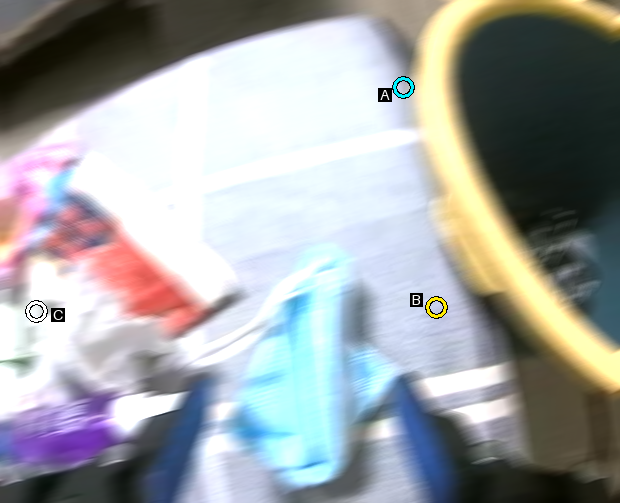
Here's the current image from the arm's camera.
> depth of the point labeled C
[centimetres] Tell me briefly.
Maybe 17.2cm.
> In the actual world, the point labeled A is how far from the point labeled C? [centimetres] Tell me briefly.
About 24.8cm, straight-line.
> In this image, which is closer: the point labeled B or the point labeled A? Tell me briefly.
The point labeled B.
